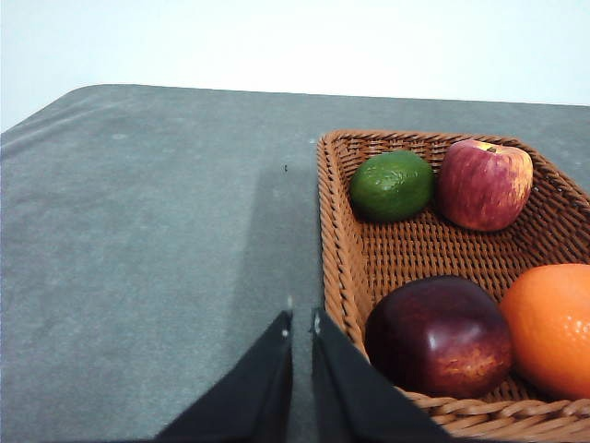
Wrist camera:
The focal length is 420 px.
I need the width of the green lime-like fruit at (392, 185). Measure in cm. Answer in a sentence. The span of the green lime-like fruit at (392, 185) from edge to edge is 7.1 cm.
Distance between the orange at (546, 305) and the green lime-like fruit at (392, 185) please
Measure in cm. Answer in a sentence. The estimated distance from the green lime-like fruit at (392, 185) to the orange at (546, 305) is 14.9 cm.
